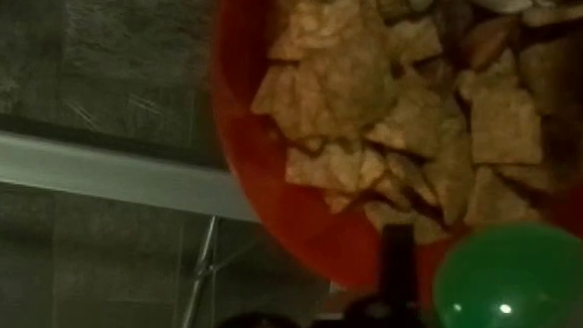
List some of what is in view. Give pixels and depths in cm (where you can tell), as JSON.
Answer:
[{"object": "green spoon", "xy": [509, 285]}, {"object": "pink bowl", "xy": [241, 79], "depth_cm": 17.7}]

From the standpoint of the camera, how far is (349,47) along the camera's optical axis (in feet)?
0.57

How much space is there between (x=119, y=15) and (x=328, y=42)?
80.6 cm

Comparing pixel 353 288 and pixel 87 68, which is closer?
pixel 353 288

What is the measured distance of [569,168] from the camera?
7.69 inches

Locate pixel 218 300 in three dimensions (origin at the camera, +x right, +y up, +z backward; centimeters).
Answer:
(-10.4, -20.0, -109.8)

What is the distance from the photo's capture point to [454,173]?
18.7 centimetres

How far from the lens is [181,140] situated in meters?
1.01

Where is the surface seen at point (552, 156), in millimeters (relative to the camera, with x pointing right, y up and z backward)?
(72, 2, -197)

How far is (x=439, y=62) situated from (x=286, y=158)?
48 millimetres

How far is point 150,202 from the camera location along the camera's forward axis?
9.06 inches

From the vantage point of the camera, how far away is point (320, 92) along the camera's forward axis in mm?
176

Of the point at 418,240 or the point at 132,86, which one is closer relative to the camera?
the point at 418,240

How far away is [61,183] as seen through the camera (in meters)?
0.22

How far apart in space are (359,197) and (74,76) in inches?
32.33

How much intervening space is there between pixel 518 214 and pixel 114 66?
2.711 feet

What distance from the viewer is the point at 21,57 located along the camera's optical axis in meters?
0.94

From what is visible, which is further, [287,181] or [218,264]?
[218,264]
